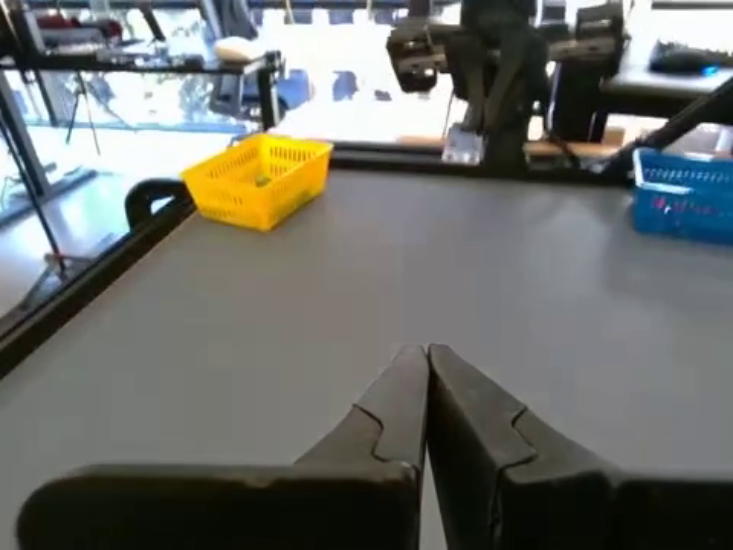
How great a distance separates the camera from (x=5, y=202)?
2.507 metres

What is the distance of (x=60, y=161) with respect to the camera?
3052mm

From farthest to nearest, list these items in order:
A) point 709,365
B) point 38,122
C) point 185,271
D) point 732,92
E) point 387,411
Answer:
point 38,122 > point 732,92 > point 185,271 > point 709,365 > point 387,411

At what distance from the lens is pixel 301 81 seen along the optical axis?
9.528 feet

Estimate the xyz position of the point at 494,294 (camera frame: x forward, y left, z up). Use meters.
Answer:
(0.430, -0.112, -0.017)

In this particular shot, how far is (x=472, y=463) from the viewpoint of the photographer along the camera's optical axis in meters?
0.069

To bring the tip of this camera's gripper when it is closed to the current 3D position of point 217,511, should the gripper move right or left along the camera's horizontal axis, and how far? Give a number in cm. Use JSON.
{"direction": "left", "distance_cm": 2.4}

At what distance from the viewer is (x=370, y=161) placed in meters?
0.674

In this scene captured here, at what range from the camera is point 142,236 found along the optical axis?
502 mm

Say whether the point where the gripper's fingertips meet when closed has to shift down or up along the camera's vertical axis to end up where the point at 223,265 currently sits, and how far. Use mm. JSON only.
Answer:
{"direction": "up", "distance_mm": 30}

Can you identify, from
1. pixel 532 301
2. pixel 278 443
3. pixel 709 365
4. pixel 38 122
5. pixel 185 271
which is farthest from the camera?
pixel 38 122

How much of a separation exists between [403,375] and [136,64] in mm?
2080

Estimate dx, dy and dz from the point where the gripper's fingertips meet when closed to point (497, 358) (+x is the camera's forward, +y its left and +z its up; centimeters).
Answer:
(25.1, -8.2, -4.1)

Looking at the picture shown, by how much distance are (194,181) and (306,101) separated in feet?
8.444

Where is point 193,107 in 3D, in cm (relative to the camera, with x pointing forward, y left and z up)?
(327.2, 113.0, 109.3)

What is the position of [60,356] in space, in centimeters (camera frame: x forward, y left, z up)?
(37.4, 22.9, -6.1)

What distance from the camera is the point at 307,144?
0.609m

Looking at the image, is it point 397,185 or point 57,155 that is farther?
point 57,155

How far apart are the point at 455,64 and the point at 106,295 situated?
1.167ft

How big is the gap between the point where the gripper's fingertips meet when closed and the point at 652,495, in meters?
0.076

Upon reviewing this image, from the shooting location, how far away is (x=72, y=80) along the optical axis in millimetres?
3388

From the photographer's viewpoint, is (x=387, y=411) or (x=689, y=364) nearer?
(x=387, y=411)

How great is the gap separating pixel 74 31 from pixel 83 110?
5.412 ft

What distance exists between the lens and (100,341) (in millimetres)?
389

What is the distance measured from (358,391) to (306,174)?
30.3cm

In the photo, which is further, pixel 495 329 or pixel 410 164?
pixel 410 164

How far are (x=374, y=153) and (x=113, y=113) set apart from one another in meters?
3.305
